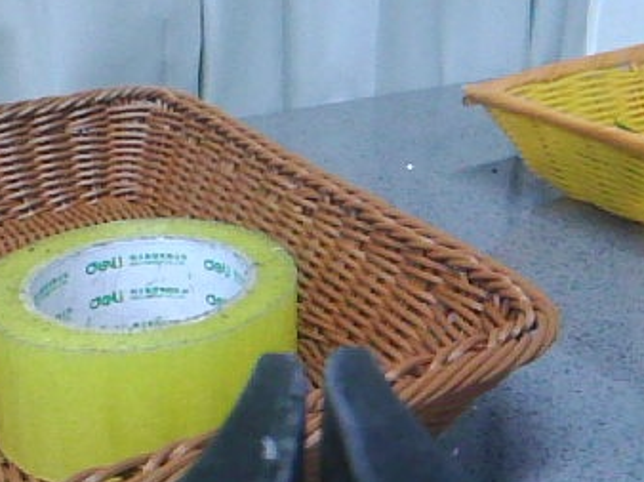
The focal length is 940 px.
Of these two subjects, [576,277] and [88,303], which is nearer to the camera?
[88,303]

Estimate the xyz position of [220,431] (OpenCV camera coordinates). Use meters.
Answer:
(-0.009, 0.017, 0.087)

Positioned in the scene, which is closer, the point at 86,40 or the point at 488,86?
the point at 488,86

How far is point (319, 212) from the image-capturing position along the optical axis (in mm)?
407

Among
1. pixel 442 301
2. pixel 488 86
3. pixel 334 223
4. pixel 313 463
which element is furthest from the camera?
pixel 488 86

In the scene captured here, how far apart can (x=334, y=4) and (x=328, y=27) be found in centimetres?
1.9

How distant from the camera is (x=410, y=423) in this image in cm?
9.3

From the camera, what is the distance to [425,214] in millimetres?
549

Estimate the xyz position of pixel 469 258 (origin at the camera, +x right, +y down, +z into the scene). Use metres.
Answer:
(0.053, 0.006, 0.339)

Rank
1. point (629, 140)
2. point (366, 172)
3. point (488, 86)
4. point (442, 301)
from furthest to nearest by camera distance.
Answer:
point (366, 172) → point (488, 86) → point (629, 140) → point (442, 301)

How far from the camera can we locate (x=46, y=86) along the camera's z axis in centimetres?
65.2

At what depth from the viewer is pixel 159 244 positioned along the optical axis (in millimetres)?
364

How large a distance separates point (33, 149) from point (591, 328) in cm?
30.4

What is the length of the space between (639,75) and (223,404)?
456 millimetres

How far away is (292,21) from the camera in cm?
74.7

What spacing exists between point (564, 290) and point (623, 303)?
2.8 cm

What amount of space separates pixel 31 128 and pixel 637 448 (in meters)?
0.344

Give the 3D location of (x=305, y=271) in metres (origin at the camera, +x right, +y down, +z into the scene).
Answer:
(-0.007, 0.013, 0.403)

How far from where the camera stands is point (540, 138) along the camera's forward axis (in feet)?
1.758

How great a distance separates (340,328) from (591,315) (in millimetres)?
130

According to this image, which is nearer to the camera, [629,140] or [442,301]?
[442,301]

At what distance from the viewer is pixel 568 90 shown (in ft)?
1.976

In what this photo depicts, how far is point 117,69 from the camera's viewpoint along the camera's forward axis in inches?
25.78
